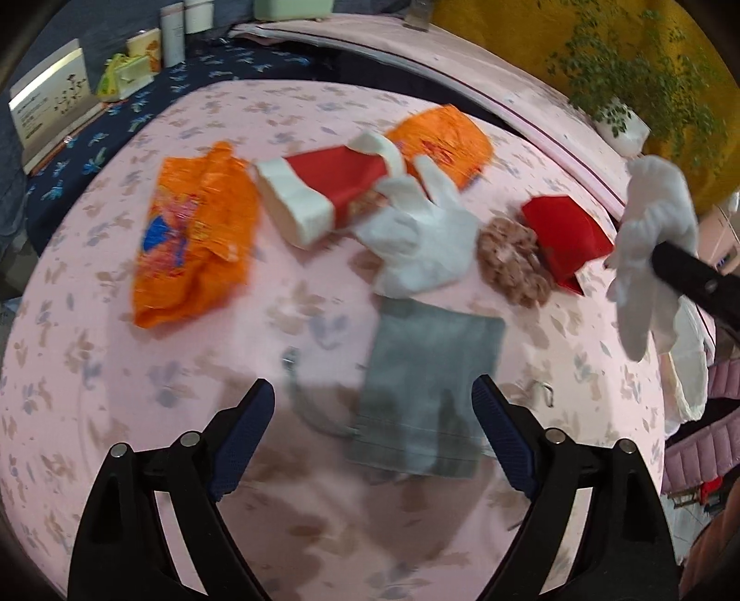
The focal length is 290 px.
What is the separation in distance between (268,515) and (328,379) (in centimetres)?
8.1

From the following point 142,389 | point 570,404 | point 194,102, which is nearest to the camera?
point 142,389

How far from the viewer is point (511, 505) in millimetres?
122

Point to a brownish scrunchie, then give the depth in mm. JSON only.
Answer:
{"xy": [514, 263], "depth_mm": 178}

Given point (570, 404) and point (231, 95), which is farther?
point (231, 95)

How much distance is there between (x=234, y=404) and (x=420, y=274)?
0.124 m

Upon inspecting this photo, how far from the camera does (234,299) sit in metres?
0.151

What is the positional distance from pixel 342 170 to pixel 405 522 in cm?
20.5

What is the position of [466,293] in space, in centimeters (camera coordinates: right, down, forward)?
(6.3, -0.4, 18.2)

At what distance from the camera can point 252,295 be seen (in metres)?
0.154

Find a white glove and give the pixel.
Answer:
(416, 244)

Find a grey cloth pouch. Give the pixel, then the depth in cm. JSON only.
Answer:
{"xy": [426, 393], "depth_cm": 14.8}

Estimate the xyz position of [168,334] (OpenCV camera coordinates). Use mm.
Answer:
(-117, 20, 134)

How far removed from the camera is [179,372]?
127mm

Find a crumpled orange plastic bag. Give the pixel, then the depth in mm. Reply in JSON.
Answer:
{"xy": [194, 236], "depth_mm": 137}

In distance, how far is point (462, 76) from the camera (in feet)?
1.109

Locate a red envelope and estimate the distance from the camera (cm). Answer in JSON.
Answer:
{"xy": [564, 236], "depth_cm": 18.1}

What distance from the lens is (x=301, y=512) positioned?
10.8 cm

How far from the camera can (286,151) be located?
219 millimetres

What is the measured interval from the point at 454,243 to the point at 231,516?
0.202 metres

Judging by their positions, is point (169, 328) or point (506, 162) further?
point (506, 162)

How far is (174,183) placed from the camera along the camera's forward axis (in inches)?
6.76
